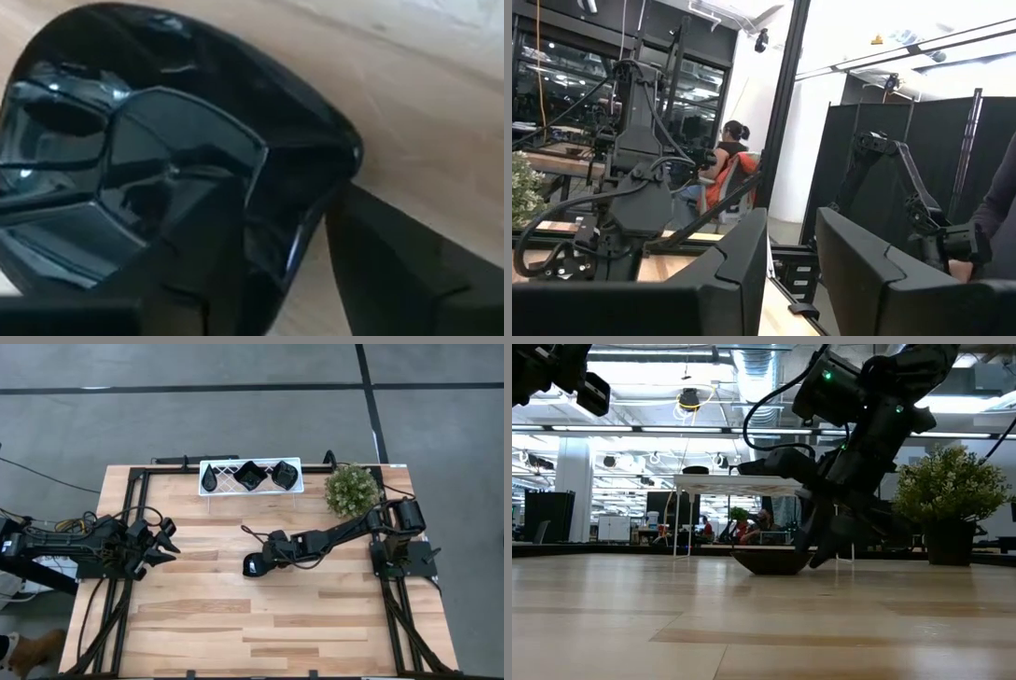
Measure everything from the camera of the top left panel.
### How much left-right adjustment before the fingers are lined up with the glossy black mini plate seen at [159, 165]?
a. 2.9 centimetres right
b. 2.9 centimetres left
b

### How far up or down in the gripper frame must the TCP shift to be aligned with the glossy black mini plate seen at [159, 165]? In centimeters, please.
0.6 centimetres up

